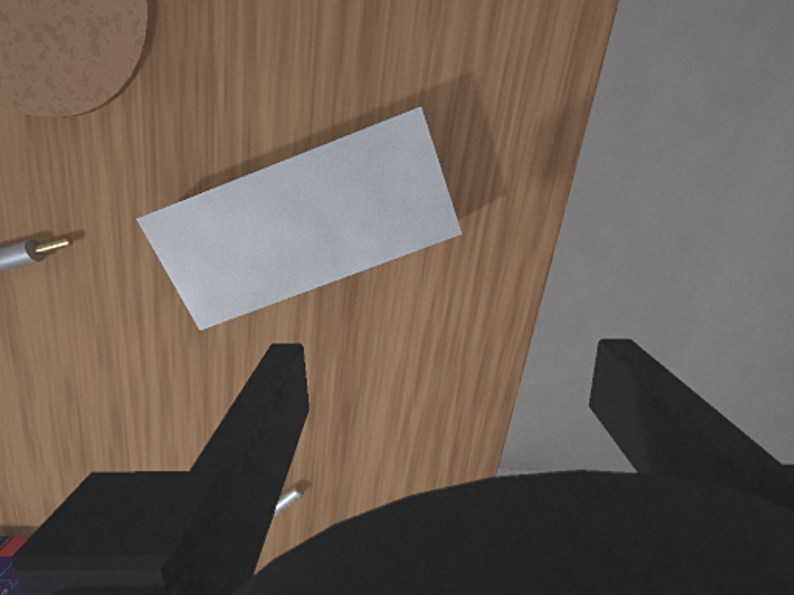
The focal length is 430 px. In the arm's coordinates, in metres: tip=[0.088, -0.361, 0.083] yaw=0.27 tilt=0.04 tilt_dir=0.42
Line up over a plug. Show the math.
Plug: at (28, 253)
Where the gripper would land: (417, 274)
Offset right in the picture ≈ -0.183 m
Offset up in the picture ≈ 0.018 m
Picture right, in the arm's axes = (cos(yaw), sin(yaw)) = (cos(0.27), sin(0.27)) = (0.964, 0.267)
Picture up, in the arm's axes = (-sin(yaw), cos(yaw)) = (-0.267, 0.964)
Move = offset right × picture right + offset up × picture up = -0.183 × (0.964, 0.267) + 0.018 × (-0.267, 0.964) = (-0.181, -0.032) m
Target = tip + move = (0.088, -0.361) + (-0.181, -0.032) = (-0.093, -0.393) m
Length of the move = √((-0.181)² + (-0.032)²) = 0.184 m
Lined up already (within 0.02 m)? 0.184 ≥ 0.02, so no
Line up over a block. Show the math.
Block: at (306, 220)
Where the gripper would land: (417, 274)
Offset right in the picture ≈ -0.050 m
Offset up in the picture ≈ 0.034 m
Picture right, in the arm's axes = (cos(yaw), sin(yaw)) = (cos(0.27), sin(0.27)) = (0.964, 0.267)
Picture up, in the arm's axes = (-sin(yaw), cos(yaw)) = (-0.267, 0.964)
Move = offset right × picture right + offset up × picture up = -0.050 × (0.964, 0.267) + 0.034 × (-0.267, 0.964) = (-0.057, 0.019) m
Target = tip + move = (0.088, -0.361) + (-0.057, 0.019) = (0.031, -0.342) m
Length of the move = √((-0.057)² + 0.019²) = 0.060 m
Lined up already (within 0.02 m)? 0.060 ≥ 0.02, so no
